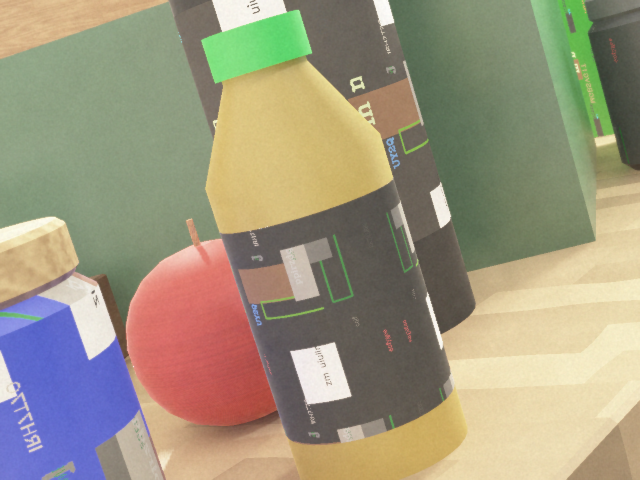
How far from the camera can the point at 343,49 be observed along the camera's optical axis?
0.432 m

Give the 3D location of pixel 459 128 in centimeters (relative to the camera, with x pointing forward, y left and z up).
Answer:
(53.2, -6.7, 5.4)

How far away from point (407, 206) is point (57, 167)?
22.6 cm

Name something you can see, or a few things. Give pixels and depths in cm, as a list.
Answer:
- bottle (325, 264): 30.9 cm

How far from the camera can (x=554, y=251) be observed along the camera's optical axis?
0.534 m

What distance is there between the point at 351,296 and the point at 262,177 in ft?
0.137

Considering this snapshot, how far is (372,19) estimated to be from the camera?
44.2 cm

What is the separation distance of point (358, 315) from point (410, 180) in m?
0.145

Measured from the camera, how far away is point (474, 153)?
533 mm

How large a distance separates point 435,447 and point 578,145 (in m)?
0.307

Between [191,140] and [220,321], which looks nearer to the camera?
[220,321]

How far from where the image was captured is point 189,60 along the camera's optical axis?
459mm

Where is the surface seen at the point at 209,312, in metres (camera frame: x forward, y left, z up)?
(0.385, 0.038, -0.025)

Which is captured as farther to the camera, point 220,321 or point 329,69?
point 329,69

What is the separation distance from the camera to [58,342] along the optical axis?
0.266 m

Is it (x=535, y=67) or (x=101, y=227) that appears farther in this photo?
(x=101, y=227)

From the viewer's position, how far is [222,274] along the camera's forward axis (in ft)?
1.285

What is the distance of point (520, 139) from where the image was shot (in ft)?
1.726
